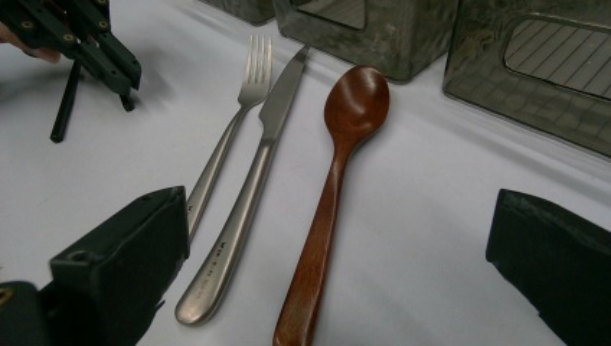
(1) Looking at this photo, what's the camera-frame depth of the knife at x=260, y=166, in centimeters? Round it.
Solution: ~19 cm
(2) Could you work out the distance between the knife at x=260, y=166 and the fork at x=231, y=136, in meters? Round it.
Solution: ~0.04 m
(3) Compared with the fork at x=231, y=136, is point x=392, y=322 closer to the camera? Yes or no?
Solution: Yes
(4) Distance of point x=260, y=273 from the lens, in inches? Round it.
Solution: ~6 in
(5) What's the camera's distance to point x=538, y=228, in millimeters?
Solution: ~69 mm
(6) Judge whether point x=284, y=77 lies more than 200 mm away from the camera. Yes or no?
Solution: Yes
